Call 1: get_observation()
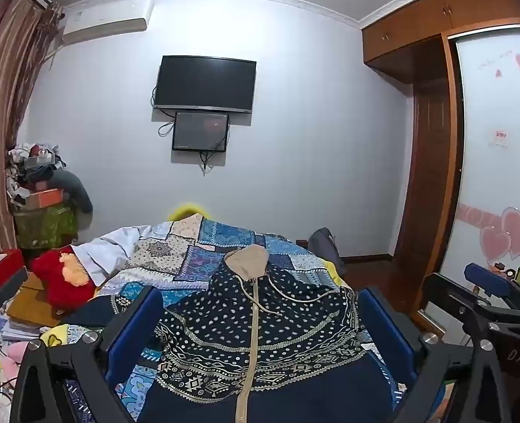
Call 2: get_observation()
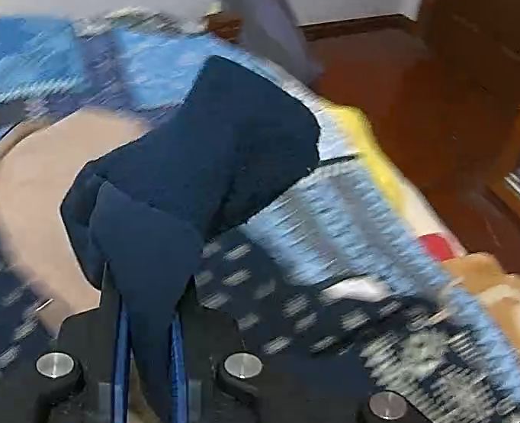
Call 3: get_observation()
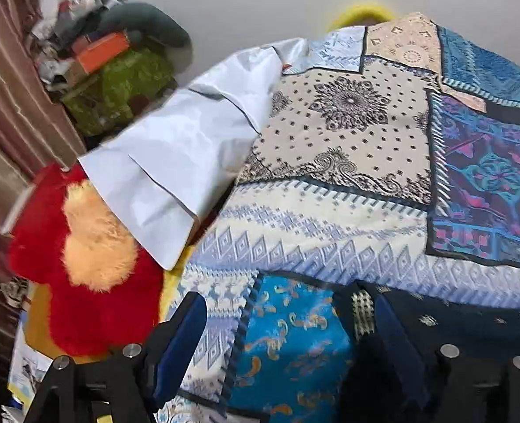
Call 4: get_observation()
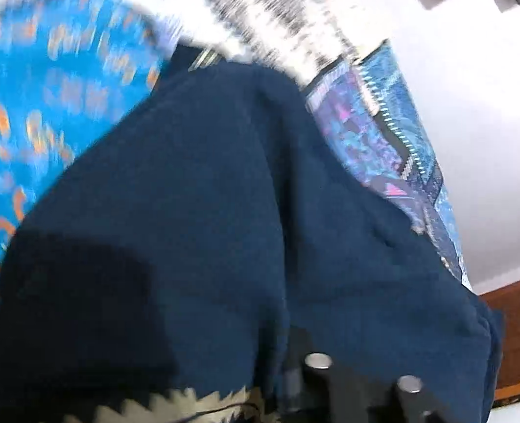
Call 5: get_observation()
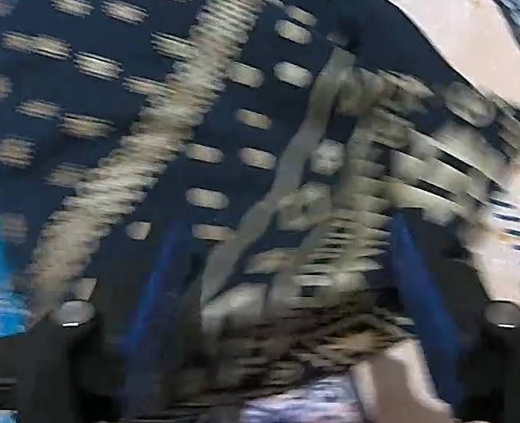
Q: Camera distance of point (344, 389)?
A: 0.7 feet
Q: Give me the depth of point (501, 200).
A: 0.8 feet
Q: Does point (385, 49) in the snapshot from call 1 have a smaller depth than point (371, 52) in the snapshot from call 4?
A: no
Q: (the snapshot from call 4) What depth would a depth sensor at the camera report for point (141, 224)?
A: 0.3 feet
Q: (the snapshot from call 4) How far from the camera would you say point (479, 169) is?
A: 4.3 feet
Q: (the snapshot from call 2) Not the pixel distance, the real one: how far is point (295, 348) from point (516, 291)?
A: 0.8 feet
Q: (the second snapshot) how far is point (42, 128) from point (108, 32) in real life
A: 0.8 feet
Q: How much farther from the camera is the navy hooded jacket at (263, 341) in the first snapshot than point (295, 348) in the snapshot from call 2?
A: 0.4 feet
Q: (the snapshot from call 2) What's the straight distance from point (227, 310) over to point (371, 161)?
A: 0.9 feet
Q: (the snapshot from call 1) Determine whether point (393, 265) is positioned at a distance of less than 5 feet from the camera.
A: no
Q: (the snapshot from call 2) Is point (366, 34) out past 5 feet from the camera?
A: yes
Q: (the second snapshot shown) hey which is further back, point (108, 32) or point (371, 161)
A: point (108, 32)
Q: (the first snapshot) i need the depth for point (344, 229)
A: 7.1 feet
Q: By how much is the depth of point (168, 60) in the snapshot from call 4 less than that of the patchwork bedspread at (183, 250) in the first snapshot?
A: 2.4 feet
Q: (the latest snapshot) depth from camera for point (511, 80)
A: 0.9 feet
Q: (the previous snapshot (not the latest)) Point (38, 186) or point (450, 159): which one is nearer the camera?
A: point (38, 186)
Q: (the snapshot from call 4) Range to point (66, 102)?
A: 0.4 feet
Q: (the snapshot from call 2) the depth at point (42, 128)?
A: 1.4 feet
